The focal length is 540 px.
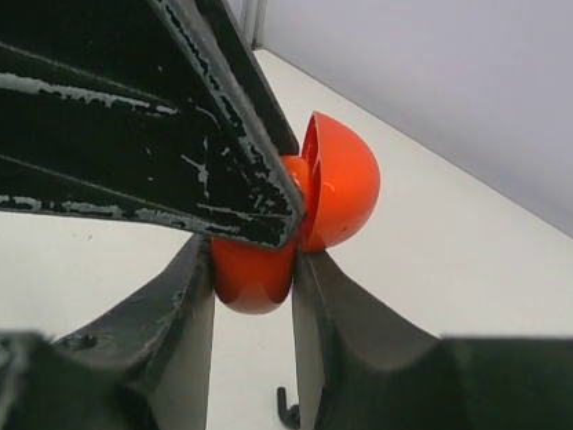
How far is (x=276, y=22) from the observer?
860mm

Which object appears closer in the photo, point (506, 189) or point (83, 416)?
point (83, 416)

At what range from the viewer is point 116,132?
0.092 m

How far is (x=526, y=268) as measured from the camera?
52.6cm

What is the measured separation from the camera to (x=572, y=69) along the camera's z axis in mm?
549

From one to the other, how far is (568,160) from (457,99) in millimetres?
144

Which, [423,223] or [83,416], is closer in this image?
[83,416]

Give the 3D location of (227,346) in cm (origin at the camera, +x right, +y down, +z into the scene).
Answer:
(-4.3, 9.4, 39.2)

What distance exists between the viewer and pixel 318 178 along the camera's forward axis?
0.386ft

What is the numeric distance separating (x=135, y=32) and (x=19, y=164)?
3.3 cm

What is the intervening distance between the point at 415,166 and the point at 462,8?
190 mm

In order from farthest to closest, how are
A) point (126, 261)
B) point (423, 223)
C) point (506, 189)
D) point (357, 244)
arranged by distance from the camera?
point (506, 189)
point (423, 223)
point (357, 244)
point (126, 261)

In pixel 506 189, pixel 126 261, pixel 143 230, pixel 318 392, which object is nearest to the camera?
pixel 318 392

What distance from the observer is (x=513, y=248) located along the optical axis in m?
0.546

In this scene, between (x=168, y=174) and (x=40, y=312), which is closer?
(x=168, y=174)

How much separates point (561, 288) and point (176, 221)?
0.495 metres

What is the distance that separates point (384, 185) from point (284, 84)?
0.254m

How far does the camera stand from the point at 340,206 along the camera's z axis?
11.6 centimetres

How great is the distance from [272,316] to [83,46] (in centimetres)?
35.5

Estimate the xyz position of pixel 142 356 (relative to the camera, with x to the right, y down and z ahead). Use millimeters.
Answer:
(-18, 18, 67)

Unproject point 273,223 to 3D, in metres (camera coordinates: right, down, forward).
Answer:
(-0.003, 0.002, 0.109)

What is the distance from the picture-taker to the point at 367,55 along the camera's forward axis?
74.0 centimetres

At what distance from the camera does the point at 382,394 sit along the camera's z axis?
48 millimetres
